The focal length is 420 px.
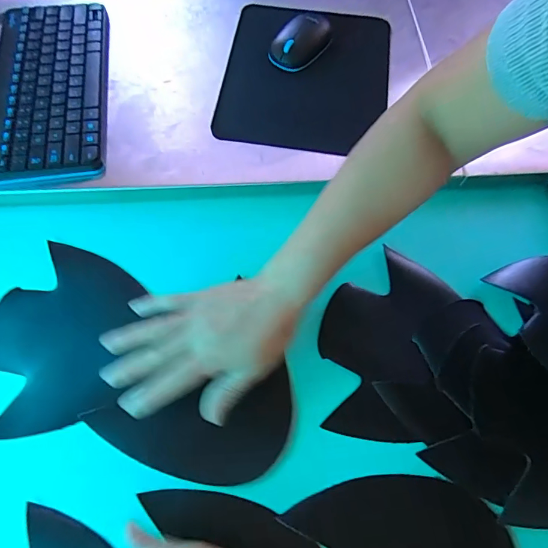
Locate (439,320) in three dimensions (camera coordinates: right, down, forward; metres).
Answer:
(0.170, 0.047, 0.450)

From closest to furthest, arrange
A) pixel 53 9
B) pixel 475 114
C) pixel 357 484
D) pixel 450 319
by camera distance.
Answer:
pixel 475 114, pixel 357 484, pixel 450 319, pixel 53 9

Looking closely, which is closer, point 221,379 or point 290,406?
point 221,379

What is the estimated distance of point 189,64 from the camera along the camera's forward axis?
537mm

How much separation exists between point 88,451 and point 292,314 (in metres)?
0.227

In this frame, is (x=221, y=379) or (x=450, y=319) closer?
(x=221, y=379)

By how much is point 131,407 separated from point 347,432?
7.76 inches

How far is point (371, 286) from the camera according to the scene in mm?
460

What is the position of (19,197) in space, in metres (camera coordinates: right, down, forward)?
(-0.294, -0.089, 0.464)

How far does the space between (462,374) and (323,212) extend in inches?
8.26

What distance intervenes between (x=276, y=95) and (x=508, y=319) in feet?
1.227

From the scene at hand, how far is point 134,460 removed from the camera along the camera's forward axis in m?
0.383

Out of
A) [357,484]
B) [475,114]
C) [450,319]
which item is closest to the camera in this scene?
[475,114]

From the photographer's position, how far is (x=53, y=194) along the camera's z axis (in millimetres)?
468

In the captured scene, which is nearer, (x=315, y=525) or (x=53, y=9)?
(x=315, y=525)

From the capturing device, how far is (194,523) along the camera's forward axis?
1.204 ft

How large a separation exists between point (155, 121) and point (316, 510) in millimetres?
447

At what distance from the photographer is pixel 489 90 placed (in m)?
0.335

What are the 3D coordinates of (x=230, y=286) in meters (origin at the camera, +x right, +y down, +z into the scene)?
(-0.041, 0.011, 0.391)

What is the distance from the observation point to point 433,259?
0.474 metres

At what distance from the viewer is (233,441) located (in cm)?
39.4

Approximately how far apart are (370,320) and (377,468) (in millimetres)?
138

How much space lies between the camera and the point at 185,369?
1.179ft
